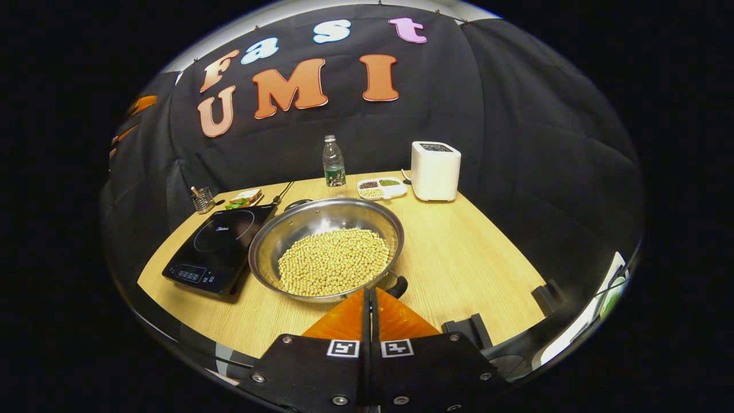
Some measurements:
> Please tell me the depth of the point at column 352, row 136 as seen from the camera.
76.5 cm
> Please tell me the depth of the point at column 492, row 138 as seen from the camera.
64.7 cm
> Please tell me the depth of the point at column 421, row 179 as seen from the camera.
47.8 cm
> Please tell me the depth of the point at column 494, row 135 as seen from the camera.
63.3 cm
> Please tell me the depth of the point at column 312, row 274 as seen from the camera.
29.2 cm
